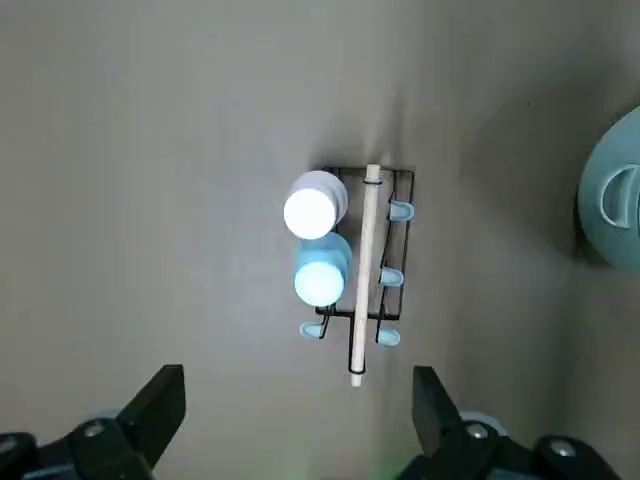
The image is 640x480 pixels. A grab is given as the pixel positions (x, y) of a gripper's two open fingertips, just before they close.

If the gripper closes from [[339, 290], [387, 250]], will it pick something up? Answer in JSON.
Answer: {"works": true}

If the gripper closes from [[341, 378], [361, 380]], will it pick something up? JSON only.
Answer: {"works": false, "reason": "off_balance"}

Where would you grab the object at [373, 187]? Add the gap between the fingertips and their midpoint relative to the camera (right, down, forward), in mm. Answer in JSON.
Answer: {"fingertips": [[348, 274], [377, 276]], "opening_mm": 33, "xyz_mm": [47, 34, 448]}

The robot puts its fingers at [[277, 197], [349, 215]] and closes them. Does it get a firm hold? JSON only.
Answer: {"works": true}

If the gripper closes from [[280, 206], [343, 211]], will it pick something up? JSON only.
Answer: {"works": true}

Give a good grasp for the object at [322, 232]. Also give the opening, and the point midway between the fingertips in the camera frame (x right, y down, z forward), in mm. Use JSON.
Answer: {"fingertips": [[281, 196], [346, 213]], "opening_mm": 77, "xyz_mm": [-9, -46, 442]}

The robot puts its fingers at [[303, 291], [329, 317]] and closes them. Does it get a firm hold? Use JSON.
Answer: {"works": false, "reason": "slips"}

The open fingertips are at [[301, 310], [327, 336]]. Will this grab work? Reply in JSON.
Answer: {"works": true}

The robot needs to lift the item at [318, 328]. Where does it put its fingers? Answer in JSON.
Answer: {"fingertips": [[292, 320], [337, 323]]}

